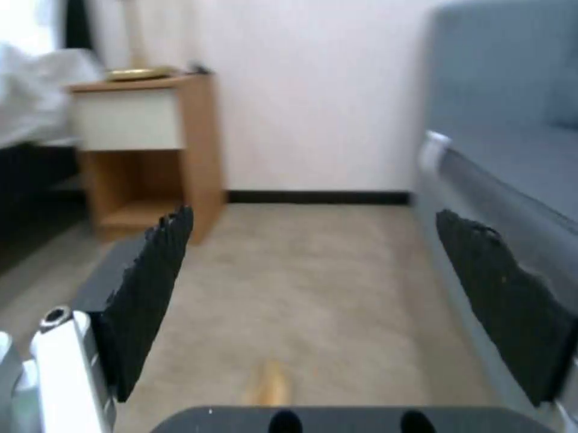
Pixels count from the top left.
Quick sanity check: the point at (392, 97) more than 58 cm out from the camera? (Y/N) Y.
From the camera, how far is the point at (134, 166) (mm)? About 1302 mm.
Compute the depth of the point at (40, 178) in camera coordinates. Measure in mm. I'd say 998 mm.
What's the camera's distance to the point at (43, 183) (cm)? That's 101.3 cm.
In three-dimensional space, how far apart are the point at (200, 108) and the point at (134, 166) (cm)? ~43.5 cm
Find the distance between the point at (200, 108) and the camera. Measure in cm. Close to 109.6 cm.
